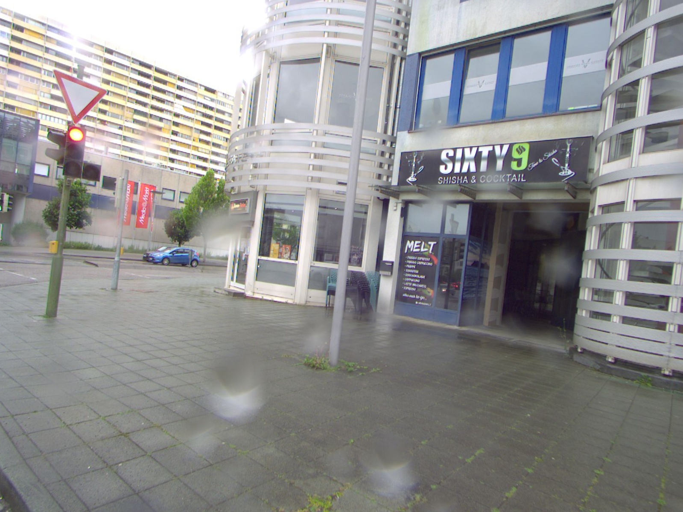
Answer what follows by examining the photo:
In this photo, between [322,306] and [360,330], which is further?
[322,306]

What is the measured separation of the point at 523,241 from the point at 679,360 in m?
12.9

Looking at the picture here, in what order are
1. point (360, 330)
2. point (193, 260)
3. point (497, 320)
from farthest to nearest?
point (193, 260) → point (497, 320) → point (360, 330)

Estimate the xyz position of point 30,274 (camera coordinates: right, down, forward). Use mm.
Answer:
(-10901, 621, 14434)

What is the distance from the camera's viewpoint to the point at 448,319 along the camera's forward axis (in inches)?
424

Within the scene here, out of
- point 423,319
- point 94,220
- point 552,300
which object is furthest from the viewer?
point 94,220

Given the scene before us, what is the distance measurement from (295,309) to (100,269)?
1347 centimetres

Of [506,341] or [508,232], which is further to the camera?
[508,232]

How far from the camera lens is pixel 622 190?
7.09 m

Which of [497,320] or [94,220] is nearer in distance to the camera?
[497,320]

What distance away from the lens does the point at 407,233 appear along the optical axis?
11725 millimetres

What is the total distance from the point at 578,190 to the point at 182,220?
5074cm

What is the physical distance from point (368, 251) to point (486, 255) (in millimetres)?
3314

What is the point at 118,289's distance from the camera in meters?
11.9

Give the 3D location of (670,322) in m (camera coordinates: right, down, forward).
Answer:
(4.82, 0.94, 6.29)

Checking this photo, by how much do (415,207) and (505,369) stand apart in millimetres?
6037

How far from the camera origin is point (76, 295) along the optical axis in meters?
9.78

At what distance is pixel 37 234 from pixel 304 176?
134 feet

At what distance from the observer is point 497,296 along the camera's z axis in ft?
40.0

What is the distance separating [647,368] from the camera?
21.3 ft

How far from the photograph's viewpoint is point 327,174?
1201cm

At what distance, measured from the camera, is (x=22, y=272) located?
14.8 metres

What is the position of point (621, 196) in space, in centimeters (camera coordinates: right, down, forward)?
(459, -93, 707)
